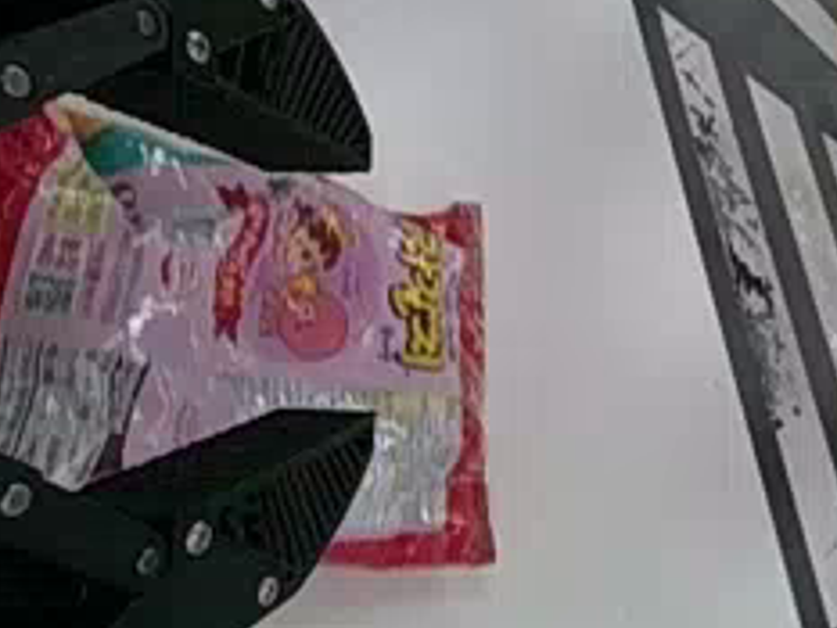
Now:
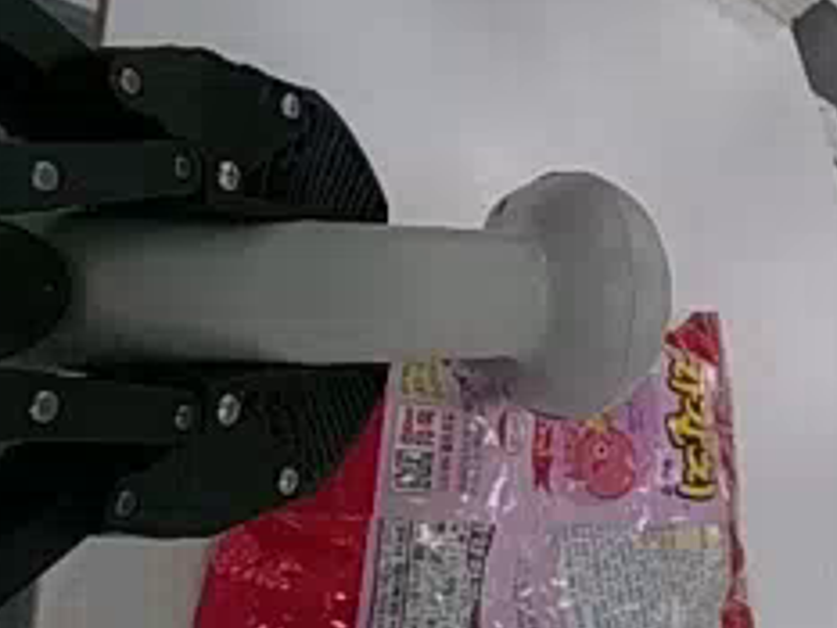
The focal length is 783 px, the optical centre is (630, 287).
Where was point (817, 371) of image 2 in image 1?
[613, 276]
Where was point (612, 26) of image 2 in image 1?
out of view
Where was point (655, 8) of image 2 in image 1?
out of view
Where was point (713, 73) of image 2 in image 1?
out of view
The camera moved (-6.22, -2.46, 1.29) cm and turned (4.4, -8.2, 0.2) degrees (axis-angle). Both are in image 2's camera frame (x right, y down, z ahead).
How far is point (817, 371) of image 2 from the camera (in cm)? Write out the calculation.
In image 1: (613, 276)
Lens distortion: small
With the camera's turn undone = (613, 276) rotated by (-4.4, 8.2, -0.2) degrees = (726, 336)
Shift in x = 726 - 817 = -91 px
Pixels from centre = 726 - 630 = 96 px
Depth = (focal length * move right - pixels from centre * move ahead) / shift = (783 * (-6.22) - 96 * 1.29) / (-91) = (-4870.26 - 123.84) / (-91) = -4994.1 / (-91) = 54.9 cm
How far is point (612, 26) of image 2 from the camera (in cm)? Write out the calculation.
In image 1: out of view, so can't triangulate
Depth by eye: about 54.3 cm
